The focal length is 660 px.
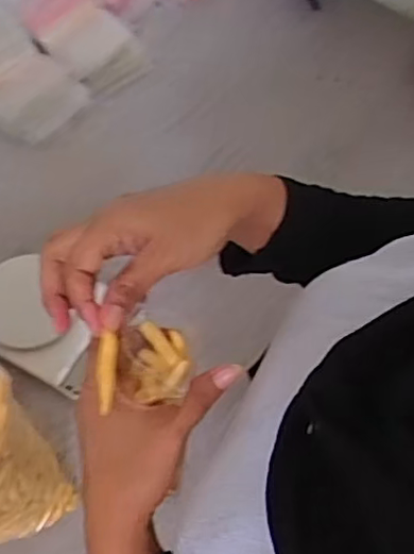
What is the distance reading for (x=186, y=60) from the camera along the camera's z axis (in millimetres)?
987

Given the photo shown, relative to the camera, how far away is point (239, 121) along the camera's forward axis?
0.967 m

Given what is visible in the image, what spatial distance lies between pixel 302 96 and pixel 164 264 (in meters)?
0.646

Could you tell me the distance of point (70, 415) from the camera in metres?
0.761

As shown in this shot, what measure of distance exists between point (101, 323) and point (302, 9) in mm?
789

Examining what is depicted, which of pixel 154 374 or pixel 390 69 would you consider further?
pixel 390 69

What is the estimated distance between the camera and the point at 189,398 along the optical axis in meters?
0.410

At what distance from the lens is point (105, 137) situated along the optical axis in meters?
0.918

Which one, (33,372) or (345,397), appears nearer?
(345,397)

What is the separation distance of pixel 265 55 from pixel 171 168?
23.7 centimetres

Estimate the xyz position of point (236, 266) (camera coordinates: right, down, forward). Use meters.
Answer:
(0.022, -0.008, 0.513)

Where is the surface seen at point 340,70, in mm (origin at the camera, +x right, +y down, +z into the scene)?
(197, -305, 990)

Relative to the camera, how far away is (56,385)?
74.7 cm

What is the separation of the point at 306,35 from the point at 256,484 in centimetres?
84.5

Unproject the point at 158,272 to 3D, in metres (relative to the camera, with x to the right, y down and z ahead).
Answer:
(-0.031, -0.003, 0.420)

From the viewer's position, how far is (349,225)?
1.701ft

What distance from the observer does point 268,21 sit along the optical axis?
1.025 metres

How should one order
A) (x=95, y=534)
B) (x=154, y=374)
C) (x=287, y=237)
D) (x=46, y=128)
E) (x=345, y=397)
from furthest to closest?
(x=46, y=128) → (x=287, y=237) → (x=154, y=374) → (x=95, y=534) → (x=345, y=397)

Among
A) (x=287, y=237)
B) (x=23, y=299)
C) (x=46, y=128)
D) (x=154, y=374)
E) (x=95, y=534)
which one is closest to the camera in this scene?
(x=95, y=534)

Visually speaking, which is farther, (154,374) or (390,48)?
(390,48)

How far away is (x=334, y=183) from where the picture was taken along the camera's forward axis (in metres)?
0.937

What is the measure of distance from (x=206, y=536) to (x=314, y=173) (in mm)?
689

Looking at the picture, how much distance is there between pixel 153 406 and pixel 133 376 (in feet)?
0.125
